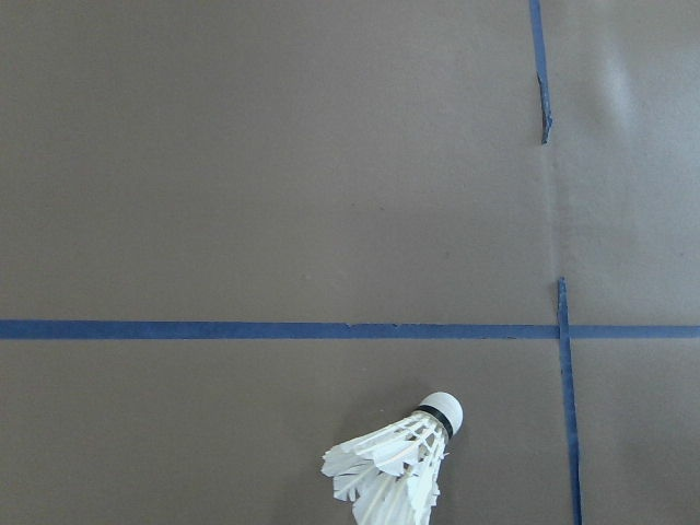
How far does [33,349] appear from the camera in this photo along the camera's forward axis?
0.847 ft

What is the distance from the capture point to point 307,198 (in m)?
0.322

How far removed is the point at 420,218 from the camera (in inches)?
13.63

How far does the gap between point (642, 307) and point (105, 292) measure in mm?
373

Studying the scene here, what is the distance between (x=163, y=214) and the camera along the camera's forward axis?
0.956ft

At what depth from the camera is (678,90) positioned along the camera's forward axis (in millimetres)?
450

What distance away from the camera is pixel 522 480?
33.5 centimetres

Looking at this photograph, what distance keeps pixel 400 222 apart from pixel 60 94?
212mm

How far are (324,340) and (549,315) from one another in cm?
16.7

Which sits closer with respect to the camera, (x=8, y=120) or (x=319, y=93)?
(x=8, y=120)

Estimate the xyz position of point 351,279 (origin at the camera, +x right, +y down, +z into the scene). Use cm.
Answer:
(0.1, 0.5, 32.2)

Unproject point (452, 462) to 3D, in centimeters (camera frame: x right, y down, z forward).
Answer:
(6.4, 11.9, 32.3)

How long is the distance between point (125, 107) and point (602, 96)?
0.360 m

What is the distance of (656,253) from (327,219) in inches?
10.64

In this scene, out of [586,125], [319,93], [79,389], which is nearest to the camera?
[79,389]

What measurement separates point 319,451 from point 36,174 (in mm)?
217

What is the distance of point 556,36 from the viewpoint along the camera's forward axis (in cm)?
41.5

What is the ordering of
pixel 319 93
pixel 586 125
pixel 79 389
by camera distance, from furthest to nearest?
pixel 586 125
pixel 319 93
pixel 79 389

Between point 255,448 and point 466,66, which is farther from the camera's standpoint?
point 466,66

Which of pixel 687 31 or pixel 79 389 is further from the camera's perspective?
pixel 687 31

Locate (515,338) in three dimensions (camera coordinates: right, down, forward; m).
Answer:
(0.114, 0.046, 0.354)

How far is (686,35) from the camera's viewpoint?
466 mm

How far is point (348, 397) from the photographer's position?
30.8 centimetres
